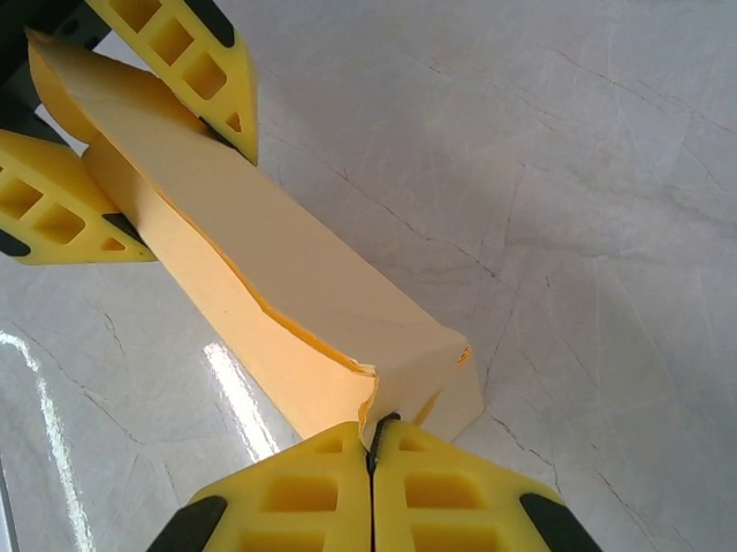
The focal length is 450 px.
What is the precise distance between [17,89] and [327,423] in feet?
0.522

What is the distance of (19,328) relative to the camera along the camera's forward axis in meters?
0.288

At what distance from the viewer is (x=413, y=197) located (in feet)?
0.761

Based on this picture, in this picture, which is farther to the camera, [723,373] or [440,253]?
[440,253]

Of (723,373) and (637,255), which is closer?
(723,373)

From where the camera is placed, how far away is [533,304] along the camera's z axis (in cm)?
19.8

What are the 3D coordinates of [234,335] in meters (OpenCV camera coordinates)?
(-0.034, 0.015, 0.118)

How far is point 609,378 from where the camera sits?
0.180 metres

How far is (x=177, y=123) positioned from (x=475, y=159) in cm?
14.5

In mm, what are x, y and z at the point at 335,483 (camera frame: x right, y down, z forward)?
(-4, 31, 68)

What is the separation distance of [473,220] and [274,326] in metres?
0.138

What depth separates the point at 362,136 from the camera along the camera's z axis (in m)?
0.254

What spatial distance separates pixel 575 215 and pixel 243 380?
0.177 meters

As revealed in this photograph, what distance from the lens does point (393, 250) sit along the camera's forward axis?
226mm

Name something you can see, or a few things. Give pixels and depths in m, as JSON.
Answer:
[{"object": "box", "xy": [289, 265], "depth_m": 0.102}]

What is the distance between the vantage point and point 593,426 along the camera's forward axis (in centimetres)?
17.6

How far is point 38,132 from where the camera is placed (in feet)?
0.522

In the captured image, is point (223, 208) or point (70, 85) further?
point (70, 85)
